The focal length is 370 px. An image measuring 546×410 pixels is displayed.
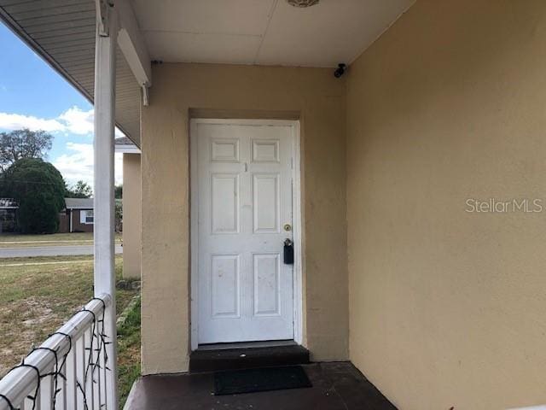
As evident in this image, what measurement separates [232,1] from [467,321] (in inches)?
80.7

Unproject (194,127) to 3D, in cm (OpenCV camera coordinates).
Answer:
(-66, -64, 308)

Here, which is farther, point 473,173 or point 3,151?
point 473,173

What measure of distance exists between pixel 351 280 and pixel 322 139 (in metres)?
1.17

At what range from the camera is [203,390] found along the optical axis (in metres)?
2.58

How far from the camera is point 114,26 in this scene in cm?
179

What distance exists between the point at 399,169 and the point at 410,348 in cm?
107

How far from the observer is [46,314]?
1.34 meters

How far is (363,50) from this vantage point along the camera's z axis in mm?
2734

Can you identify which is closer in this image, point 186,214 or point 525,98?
point 525,98

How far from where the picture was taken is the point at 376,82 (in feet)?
8.38

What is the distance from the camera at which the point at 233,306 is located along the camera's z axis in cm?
312

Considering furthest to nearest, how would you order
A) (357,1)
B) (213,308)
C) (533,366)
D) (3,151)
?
(213,308)
(357,1)
(533,366)
(3,151)

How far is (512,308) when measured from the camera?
4.75 ft

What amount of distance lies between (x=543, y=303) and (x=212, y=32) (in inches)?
90.5

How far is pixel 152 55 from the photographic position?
275 centimetres

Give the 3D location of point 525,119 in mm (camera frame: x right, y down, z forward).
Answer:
(943, -320, 1381)

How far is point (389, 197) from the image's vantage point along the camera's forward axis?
2.40 metres

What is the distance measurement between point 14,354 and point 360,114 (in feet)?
8.22

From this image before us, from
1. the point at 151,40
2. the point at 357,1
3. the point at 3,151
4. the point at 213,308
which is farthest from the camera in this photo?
the point at 213,308

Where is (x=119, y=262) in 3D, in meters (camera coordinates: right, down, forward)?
(-2.95, 1.11, 7.13)

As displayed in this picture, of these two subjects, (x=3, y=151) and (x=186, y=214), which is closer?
(x=3, y=151)

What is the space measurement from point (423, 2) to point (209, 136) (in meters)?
1.82
